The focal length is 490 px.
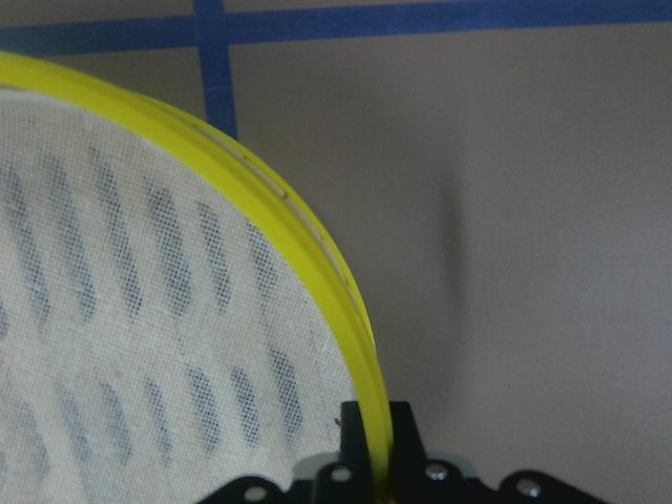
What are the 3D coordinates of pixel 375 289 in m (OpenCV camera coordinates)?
(0.012, 0.015, 0.179)

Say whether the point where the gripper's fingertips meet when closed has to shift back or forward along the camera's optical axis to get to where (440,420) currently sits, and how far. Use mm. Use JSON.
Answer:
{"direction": "forward", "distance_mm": 30}

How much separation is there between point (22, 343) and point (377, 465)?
120 millimetres

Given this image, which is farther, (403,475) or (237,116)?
(237,116)

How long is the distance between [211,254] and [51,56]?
8.6cm

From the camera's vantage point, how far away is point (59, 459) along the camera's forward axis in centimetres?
16.6

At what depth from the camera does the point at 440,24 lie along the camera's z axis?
0.163 meters

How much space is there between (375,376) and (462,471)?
3.0cm

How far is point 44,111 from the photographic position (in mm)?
134

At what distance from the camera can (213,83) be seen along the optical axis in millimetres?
163

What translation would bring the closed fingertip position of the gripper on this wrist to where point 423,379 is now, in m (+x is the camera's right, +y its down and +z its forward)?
(0.020, -0.010, 0.027)

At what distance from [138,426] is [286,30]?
14.2 cm

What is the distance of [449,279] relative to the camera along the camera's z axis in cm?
17.9

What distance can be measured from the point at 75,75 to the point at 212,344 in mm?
87

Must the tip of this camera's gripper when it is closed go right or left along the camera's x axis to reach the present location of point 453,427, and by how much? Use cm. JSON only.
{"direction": "right", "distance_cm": 3.3}

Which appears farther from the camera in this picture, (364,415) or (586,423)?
(586,423)

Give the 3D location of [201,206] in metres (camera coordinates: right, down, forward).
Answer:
(-0.042, -0.013, 0.145)

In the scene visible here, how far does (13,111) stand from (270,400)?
0.115m

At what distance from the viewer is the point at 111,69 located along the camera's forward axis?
0.528 feet

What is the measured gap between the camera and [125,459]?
0.544ft

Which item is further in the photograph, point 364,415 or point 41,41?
point 41,41

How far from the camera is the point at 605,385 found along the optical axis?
190 mm

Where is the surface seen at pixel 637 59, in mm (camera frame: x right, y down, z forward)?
(102, -66, 167)

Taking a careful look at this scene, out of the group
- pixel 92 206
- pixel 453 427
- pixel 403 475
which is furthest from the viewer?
pixel 453 427

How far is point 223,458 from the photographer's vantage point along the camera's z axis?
166 millimetres

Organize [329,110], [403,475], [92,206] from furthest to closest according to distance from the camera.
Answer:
[329,110]
[92,206]
[403,475]

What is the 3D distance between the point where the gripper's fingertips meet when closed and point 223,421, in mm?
51
